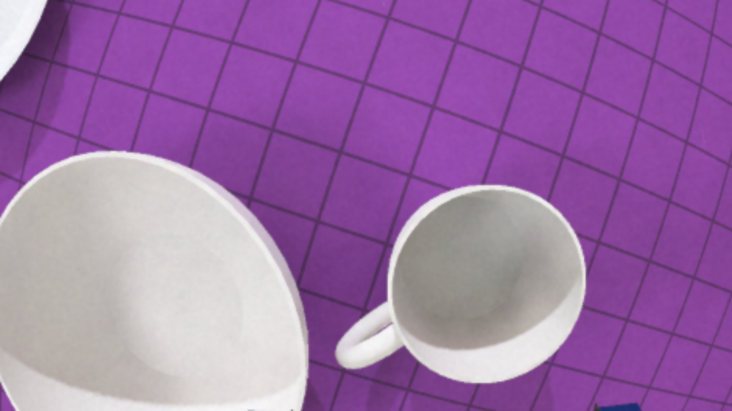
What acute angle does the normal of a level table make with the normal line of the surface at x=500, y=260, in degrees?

0 degrees

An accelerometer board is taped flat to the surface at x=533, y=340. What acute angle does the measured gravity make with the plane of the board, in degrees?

4 degrees

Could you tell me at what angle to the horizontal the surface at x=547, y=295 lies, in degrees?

84 degrees

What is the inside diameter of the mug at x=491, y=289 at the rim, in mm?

77mm

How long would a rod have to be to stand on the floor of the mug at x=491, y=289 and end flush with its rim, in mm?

62mm

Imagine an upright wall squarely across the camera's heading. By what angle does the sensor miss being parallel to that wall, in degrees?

85 degrees

